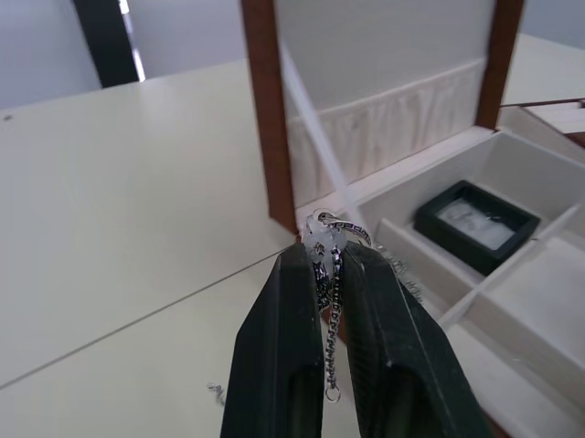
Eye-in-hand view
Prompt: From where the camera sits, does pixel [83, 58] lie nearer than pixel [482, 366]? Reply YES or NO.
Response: NO

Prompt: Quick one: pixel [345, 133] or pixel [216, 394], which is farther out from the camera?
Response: pixel [345, 133]

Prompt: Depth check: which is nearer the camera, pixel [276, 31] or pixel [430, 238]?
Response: pixel [276, 31]

